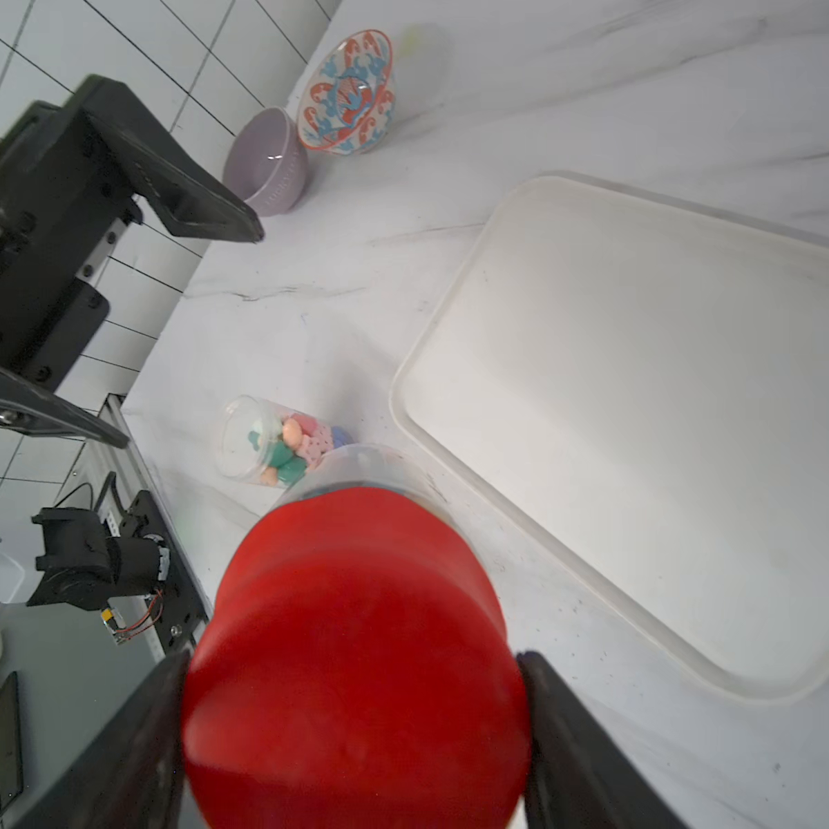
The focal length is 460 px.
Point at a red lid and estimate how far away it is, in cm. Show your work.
Pixel: (354, 703)
Endpoints: (193, 659), (512, 656)
Apparent size = sqrt((512 - 193)**2 + (659 - 656)**2) = 319 px
True size ~ 5.7 cm
Distance from the camera = focal length * true size / apparent size = 460 * 5.7 / 319 = 8.2 cm
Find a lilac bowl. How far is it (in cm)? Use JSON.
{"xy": [262, 139], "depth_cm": 55.7}
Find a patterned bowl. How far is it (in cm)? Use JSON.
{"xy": [345, 110], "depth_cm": 52.3}
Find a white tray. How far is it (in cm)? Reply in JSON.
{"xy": [740, 410], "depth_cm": 26.9}
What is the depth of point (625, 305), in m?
0.317
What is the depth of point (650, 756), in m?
0.265
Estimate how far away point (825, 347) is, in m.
0.253
